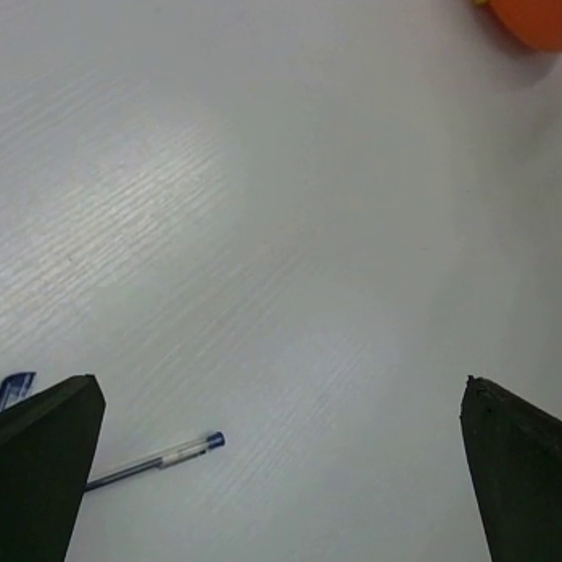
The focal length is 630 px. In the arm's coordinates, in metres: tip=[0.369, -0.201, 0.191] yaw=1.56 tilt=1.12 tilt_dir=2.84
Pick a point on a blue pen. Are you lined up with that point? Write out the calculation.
Blue pen: pixel (157, 459)
Going straight down, the gripper lands at: (97, 409)
Offset right in the picture: about 0.031 m
Offset up in the picture: about -0.025 m
Picture right, in the arm's axes = (cos(yaw), sin(yaw)) = (cos(1.56), sin(1.56)) = (0.011, 1.000)
Picture up, in the arm's axes = (-sin(yaw), cos(yaw)) = (-1.000, 0.011)
Move = offset right * picture right + offset up * picture up = 0.031 * (0.011, 1.000) + (-0.025) * (-1.000, 0.011) = (0.025, 0.031) m
Goal = tip + move = (0.369, -0.201) + (0.025, 0.031) = (0.394, -0.170) m
Distance to move = sqrt(0.025^2 + 0.031^2) = 0.040 m
Lined up (within 0.02 m)? 0.040 >= 0.02, so no
